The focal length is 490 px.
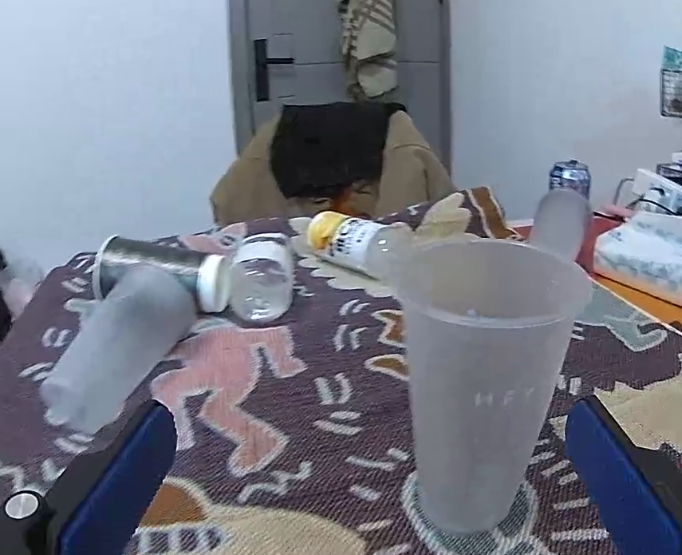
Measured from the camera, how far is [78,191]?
1690 mm

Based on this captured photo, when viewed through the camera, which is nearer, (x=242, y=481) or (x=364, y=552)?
(x=364, y=552)

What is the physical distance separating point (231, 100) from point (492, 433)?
5.799 feet

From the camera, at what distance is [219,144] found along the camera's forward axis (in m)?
1.790

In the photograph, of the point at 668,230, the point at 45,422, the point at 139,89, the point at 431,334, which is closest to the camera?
the point at 431,334

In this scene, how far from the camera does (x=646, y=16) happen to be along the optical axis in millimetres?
886

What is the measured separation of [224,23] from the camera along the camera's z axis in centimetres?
161.8

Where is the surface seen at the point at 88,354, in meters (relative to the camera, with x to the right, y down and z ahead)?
(-0.199, 0.061, 0.347)

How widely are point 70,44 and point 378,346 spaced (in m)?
1.735

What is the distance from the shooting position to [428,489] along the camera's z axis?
0.244 m

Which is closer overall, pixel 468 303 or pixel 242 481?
pixel 468 303

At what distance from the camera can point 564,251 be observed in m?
0.525

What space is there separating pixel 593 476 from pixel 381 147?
1070 millimetres

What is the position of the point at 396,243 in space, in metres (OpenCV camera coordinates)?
(0.064, -0.039, 0.560)

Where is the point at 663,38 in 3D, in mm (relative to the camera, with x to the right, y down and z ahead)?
(744, -555, 860)

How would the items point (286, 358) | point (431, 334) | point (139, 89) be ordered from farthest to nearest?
1. point (139, 89)
2. point (286, 358)
3. point (431, 334)

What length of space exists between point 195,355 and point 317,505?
0.215 m

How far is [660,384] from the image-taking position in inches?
13.36

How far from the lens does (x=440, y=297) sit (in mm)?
229

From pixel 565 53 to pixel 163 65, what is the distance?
1382 millimetres

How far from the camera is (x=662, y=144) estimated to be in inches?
37.54

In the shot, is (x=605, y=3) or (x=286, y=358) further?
(x=605, y=3)

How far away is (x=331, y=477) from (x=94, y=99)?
5.803 feet
